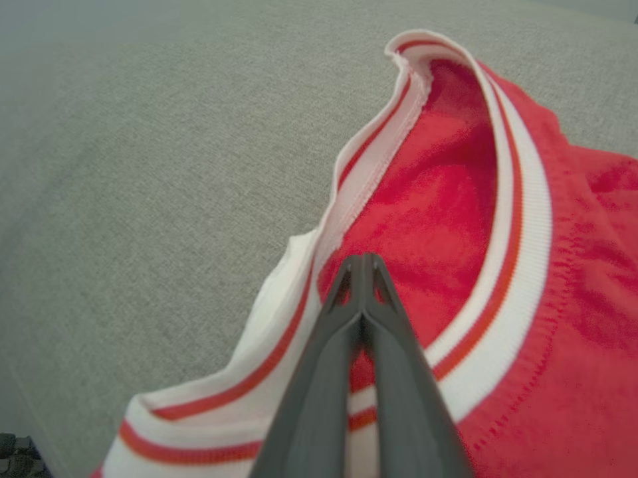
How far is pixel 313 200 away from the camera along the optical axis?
0.498ft

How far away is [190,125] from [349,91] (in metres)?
0.097

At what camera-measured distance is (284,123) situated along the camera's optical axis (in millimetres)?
186

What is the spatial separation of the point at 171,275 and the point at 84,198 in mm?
82

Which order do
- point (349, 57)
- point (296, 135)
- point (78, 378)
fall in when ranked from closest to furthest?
point (78, 378)
point (296, 135)
point (349, 57)

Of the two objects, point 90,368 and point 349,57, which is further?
point 349,57

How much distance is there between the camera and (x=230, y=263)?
0.146 metres

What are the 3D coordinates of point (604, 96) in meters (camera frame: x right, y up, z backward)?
(0.152, 0.077, -0.156)

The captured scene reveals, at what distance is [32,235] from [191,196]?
8.9 cm

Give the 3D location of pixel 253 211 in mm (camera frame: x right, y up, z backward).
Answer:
(-31, 13, -157)

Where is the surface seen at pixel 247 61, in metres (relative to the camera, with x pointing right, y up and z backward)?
(-0.050, 0.126, -0.233)

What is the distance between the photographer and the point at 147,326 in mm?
140

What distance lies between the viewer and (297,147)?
0.173 metres

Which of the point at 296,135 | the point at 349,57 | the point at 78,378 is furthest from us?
the point at 349,57

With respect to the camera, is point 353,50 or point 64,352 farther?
point 353,50

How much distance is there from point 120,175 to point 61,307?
2.95 inches

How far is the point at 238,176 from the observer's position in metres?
0.170

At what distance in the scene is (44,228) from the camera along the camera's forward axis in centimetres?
18.0

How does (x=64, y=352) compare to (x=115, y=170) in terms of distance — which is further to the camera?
(x=115, y=170)

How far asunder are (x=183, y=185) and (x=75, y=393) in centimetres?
10.1

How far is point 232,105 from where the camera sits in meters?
0.204

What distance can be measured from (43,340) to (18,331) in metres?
0.016

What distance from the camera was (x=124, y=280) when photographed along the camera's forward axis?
0.501 feet
